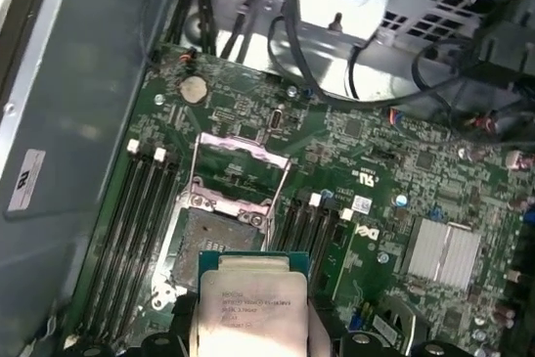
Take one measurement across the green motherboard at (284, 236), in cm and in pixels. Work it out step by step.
Actual size ≈ 30.0 cm
Opposite edges: (110, 185), (499, 300)
Size in the image = √((499 − 110)² + (300 − 185)²) = 406 px
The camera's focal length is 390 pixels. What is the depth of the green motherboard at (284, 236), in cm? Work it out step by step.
Distance from the camera = focal length × actual size ÷ size in the image = 390 × 30.0 ÷ 406 = 28.8 cm
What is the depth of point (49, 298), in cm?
26.0
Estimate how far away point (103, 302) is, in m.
0.287
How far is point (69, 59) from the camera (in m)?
0.178
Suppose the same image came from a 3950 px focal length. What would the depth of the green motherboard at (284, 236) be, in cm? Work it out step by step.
Distance from the camera = focal length × actual size ÷ size in the image = 3950 × 30.0 ÷ 406 = 291.9 cm
